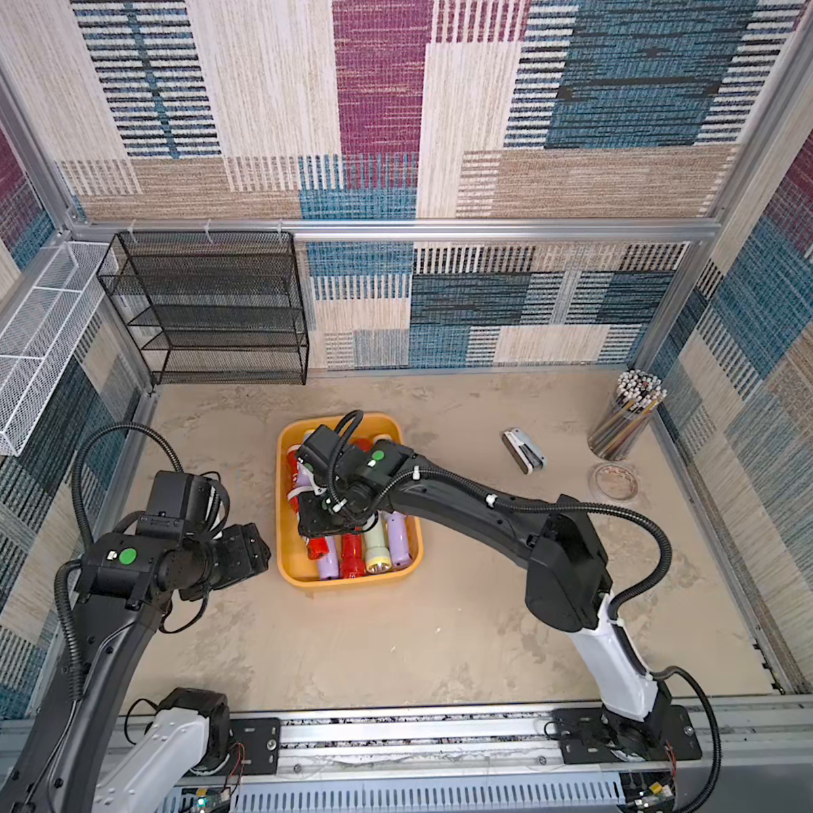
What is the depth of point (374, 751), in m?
0.749
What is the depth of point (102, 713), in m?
0.424
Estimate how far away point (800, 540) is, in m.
0.805
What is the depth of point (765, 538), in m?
0.880
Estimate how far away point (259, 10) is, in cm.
70.6
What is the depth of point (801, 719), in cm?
79.0
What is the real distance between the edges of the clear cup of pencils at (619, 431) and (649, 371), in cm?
12.2
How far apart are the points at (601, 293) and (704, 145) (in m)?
0.314
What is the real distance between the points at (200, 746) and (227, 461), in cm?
55.1
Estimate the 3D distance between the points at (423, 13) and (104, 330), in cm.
83.6
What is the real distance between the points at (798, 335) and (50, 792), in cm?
106.9
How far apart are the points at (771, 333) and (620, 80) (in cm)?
47.2
